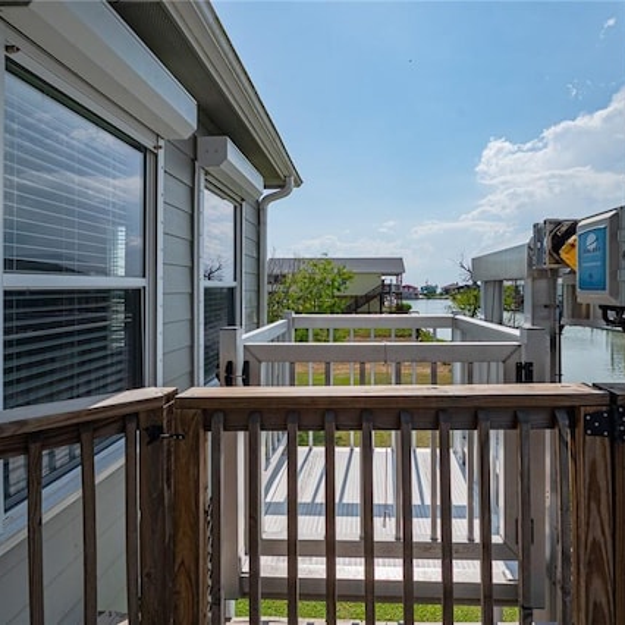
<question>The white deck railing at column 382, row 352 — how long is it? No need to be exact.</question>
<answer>about 1.3 meters</answer>
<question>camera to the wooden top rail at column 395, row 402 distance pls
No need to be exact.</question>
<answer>about 1.4 meters</answer>
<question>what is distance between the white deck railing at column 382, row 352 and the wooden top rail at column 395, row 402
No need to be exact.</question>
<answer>about 0.6 meters</answer>
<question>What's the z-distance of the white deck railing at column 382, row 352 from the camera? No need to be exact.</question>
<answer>about 2.0 meters</answer>
